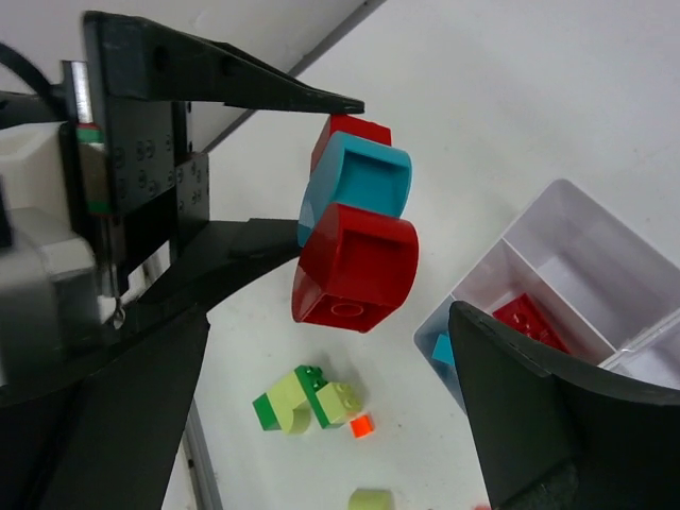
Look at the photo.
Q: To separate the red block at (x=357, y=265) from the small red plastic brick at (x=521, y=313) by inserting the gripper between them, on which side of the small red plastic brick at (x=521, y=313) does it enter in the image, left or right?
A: left
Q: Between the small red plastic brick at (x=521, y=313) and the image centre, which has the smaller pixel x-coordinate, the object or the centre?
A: the centre
